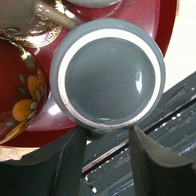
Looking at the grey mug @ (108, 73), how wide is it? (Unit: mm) 77 millimeters
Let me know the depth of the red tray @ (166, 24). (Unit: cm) 17.0 centimeters
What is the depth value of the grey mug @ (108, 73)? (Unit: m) 0.105 meters
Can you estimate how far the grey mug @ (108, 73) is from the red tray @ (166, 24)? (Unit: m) 0.108 meters
